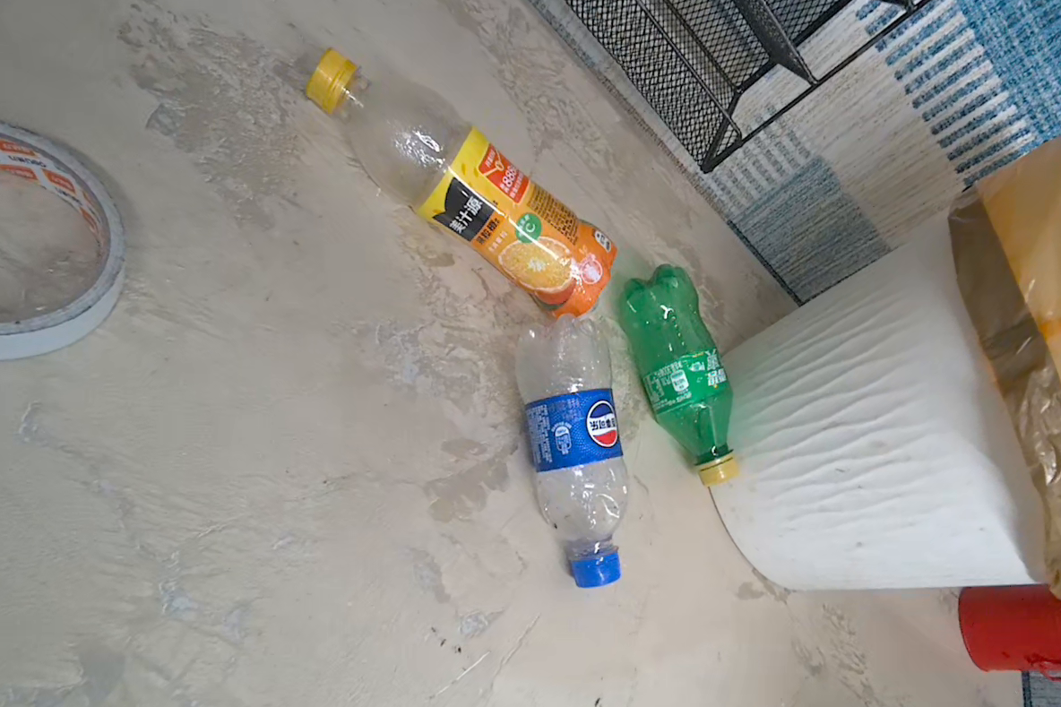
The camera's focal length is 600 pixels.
Q: If something struck the white ribbed bin at pixel (879, 494) on its right as seen in the photo, would the white ribbed bin at pixel (879, 494) move toward the edge or the middle of the frame?
A: the middle
Q: Suppose the photo fades out column by column, beginning on the right. Is the white ribbed bin at pixel (879, 494) gone before the middle of the picture?
A: yes
